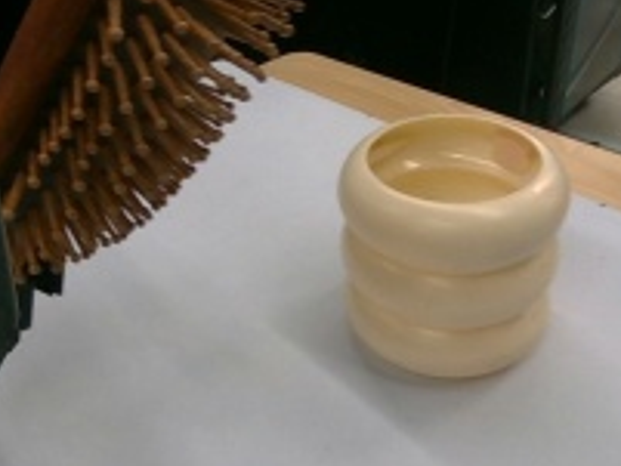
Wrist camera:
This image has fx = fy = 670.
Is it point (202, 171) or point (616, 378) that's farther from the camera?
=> Point (202, 171)
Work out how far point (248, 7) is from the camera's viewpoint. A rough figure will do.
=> About 17 cm
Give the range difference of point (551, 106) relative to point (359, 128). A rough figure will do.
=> About 117 cm
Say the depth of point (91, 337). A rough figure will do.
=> About 36 cm
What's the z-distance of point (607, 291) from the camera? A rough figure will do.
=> About 37 cm
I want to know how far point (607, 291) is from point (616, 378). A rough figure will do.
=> About 6 cm
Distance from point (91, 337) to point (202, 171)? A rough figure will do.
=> About 17 cm
